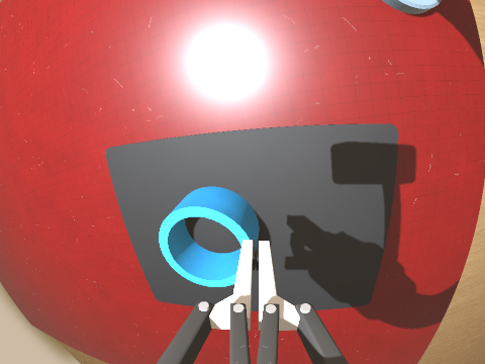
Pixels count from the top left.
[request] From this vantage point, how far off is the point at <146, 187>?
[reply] 0.259 meters
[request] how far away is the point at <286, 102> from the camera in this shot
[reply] 0.205 meters
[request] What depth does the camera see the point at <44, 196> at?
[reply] 0.309 meters
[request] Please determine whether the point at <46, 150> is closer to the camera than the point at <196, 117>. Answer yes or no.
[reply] no
